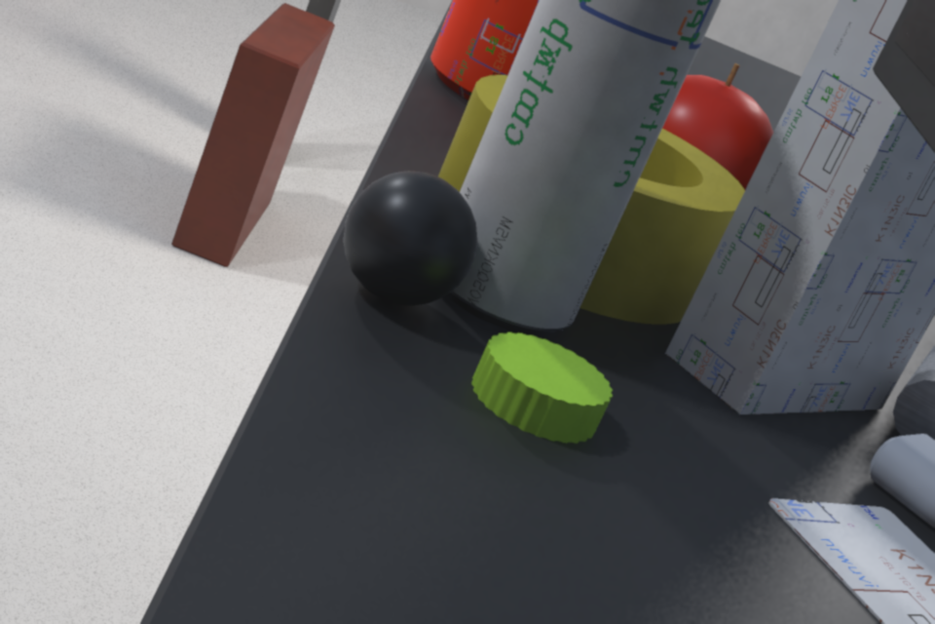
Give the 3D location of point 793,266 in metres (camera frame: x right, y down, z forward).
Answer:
(0.108, -0.015, 0.516)

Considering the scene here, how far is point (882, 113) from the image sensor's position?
1.617ft

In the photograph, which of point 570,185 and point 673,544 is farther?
point 570,185

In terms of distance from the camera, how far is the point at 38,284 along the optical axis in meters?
1.944

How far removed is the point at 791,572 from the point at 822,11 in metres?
4.371

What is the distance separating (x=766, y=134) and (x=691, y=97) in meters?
0.037

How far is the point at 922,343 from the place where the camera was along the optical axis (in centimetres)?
69.0

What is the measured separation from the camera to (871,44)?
497mm

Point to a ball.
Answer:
(410,238)

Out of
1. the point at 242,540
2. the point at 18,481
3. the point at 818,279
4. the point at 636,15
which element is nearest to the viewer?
the point at 242,540

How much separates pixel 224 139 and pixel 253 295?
21.7 centimetres

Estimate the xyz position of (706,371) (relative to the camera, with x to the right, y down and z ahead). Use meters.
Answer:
(0.083, 0.021, 0.542)

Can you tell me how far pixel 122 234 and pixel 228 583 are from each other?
74.43 inches

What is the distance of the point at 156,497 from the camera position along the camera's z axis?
1625mm

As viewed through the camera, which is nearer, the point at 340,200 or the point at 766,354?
the point at 766,354

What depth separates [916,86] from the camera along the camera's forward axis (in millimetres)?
408

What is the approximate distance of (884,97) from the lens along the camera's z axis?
19.39 inches

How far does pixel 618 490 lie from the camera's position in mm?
446
